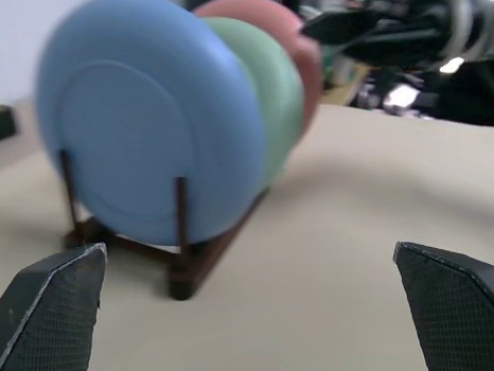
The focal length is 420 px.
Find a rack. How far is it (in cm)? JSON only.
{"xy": [189, 266], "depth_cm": 31.2}
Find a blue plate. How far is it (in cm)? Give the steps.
Position in the image: (146, 100)
Endpoints: (75, 11), (227, 228)
Span in the image = √((227 - 75)² + (228 - 11)²) = 265 px
True span ≈ 17.0 cm
Depth = focal length · true span / span in the image = 420 · 17.0 / 265 = 26.9 cm
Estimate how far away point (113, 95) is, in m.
0.27
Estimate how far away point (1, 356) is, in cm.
5.9
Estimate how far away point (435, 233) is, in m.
0.39
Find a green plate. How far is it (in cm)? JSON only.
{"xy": [274, 75], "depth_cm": 34.3}
